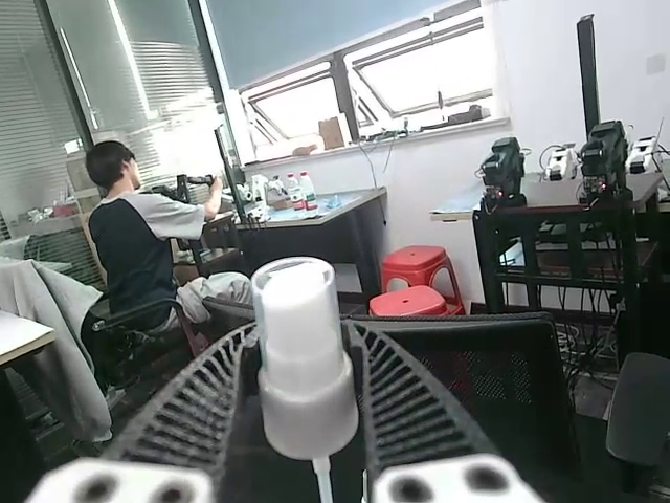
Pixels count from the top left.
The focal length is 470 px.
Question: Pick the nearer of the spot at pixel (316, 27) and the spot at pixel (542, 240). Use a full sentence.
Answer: Of the spot at pixel (542, 240) and the spot at pixel (316, 27), the one nearer the lens is the spot at pixel (542, 240).

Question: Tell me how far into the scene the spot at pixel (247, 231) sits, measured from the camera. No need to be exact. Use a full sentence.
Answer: The depth at the spot at pixel (247, 231) is 2.2 metres.

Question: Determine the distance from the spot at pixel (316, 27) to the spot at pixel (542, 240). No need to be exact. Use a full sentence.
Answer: The actual distance between the spot at pixel (316, 27) and the spot at pixel (542, 240) is close to 1.6 metres.

